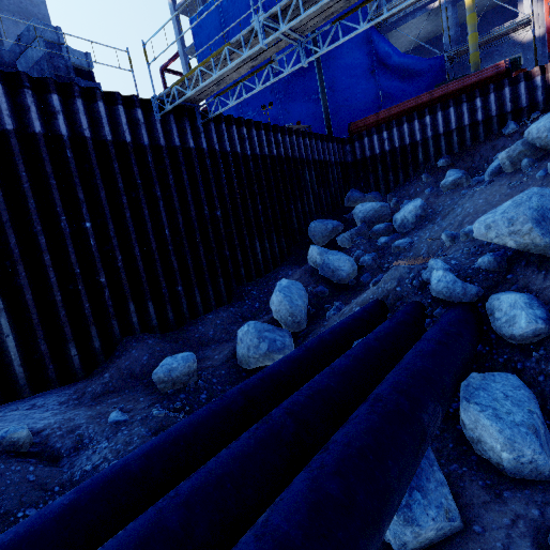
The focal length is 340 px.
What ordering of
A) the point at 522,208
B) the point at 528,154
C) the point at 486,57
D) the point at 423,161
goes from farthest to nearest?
the point at 486,57
the point at 423,161
the point at 528,154
the point at 522,208

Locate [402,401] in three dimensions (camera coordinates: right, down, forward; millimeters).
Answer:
(1180, 1172, 3100)

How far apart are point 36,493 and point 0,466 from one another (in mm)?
674

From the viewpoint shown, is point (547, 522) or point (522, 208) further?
point (522, 208)

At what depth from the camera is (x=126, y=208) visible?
8.83 metres

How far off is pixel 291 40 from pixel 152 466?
8.70 m

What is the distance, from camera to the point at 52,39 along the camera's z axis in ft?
27.5

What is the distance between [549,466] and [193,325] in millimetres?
8108

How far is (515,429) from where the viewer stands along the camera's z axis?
3.29 metres

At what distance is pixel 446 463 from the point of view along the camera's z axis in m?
3.69

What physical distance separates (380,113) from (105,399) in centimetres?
1666

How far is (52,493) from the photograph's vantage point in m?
4.36

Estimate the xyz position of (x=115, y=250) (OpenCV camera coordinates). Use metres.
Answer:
(-3.91, -0.58, 8.52)

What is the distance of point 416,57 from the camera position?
20101 mm

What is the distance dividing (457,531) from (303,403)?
1727 mm

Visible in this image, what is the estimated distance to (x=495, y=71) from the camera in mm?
13546

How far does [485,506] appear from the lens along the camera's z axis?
3114mm

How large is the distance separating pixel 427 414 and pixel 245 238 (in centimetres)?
948

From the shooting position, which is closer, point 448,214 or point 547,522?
point 547,522

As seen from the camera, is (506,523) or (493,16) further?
(493,16)

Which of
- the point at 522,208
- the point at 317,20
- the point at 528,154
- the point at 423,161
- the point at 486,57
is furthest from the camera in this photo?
the point at 486,57

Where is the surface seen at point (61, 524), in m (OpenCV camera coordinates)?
(-1.52, 1.79, 2.45)

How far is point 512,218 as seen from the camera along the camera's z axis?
542cm
